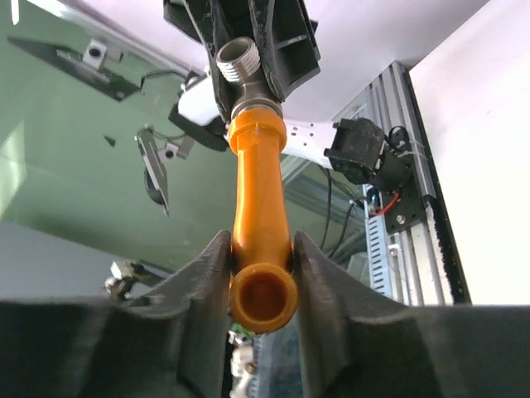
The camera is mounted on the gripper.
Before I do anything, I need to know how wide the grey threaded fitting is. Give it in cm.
2.0
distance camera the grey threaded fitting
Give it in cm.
15.6
